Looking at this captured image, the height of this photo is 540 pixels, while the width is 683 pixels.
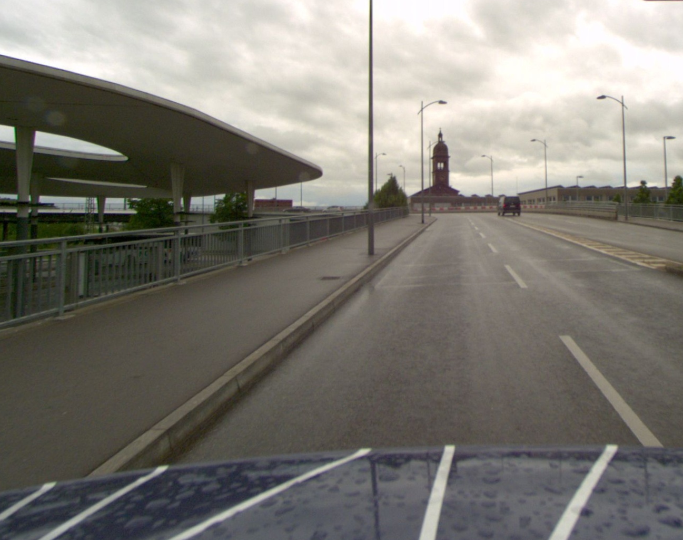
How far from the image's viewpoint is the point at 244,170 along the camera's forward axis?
1214 inches

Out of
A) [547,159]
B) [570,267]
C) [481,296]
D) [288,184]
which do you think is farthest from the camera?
[547,159]

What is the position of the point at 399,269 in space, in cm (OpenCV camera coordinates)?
(160, -2, 1263)

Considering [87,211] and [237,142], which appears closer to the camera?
[237,142]

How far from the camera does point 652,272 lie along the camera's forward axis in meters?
9.17

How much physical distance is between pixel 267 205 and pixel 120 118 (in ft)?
200

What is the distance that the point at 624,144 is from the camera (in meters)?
28.4

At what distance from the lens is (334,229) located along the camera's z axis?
19531 mm

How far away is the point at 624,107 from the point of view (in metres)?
28.2

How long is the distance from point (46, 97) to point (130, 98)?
2121 mm

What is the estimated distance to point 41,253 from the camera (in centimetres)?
650

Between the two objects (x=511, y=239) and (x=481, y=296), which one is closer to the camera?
(x=481, y=296)

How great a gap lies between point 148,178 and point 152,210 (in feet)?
129

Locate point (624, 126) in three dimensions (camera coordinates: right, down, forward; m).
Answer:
(19.10, -9.54, 28.37)

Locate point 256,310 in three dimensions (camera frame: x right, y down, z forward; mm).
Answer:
(-1139, 552, 7614)

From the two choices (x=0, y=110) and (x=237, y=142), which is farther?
(x=237, y=142)

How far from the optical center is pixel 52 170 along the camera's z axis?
108ft

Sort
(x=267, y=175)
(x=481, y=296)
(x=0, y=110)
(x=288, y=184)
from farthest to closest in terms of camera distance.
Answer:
(x=288, y=184) > (x=267, y=175) > (x=0, y=110) > (x=481, y=296)

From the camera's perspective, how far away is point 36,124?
1828 cm

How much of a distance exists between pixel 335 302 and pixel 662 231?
68.7ft

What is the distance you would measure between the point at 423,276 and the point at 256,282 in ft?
11.7

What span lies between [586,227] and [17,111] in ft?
82.8

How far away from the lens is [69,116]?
17.7 metres
